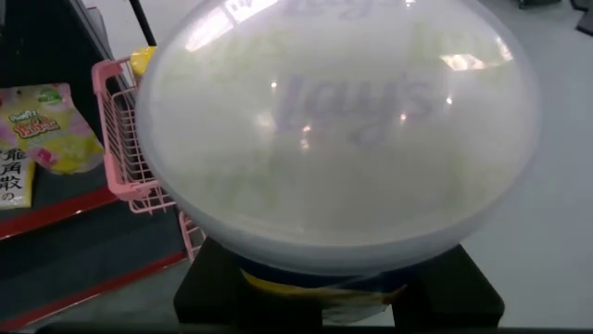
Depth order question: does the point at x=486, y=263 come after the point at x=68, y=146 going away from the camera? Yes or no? yes
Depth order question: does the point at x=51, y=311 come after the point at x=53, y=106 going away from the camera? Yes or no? yes
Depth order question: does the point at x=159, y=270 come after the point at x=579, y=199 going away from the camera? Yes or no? no
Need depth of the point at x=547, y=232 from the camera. about 51.0 in
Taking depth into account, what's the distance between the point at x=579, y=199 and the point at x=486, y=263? about 24.7 in
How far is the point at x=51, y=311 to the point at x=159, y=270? about 12.4 in
